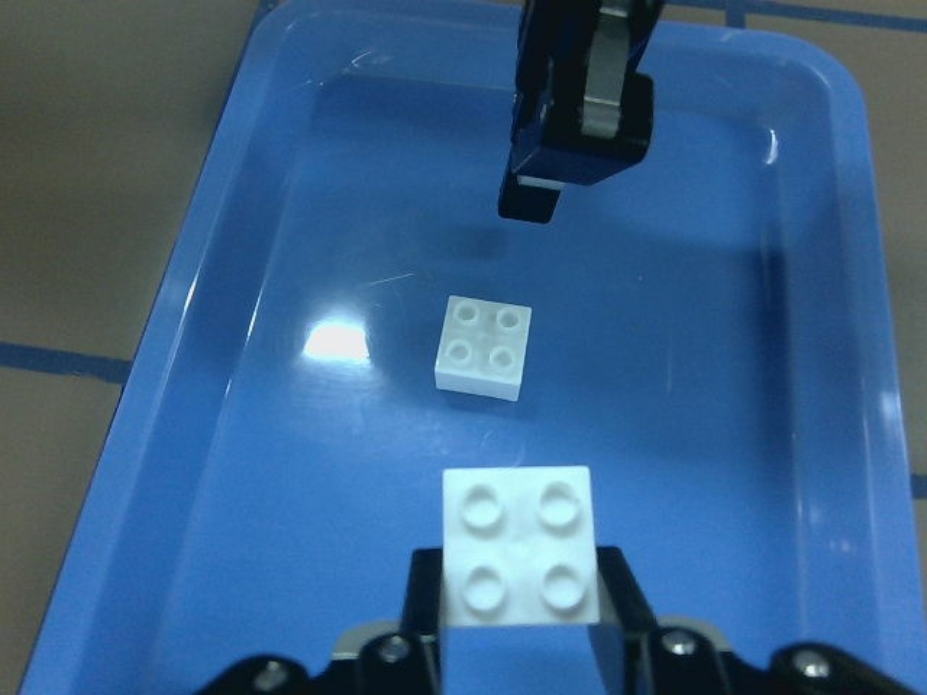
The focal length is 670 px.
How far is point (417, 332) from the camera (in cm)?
26.8
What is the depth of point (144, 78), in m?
0.319
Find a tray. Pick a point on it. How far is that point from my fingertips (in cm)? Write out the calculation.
Where the fingertips would meet: at (515, 590), depth: about 16.0 cm
Tray: at (713, 351), depth: about 26.5 cm
Forward = object depth - fingertip depth = 26.5 - 16.0 = 10.5 cm
Right of the fingertips: about 8.5 cm
Down from the fingertips: about -5.6 cm
Distance = sqrt(forward^2 + right^2 + down^2) = sqrt(10.5^2 + 8.5^2 + (-5.6)^2) = 14.6 cm
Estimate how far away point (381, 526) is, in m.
0.239
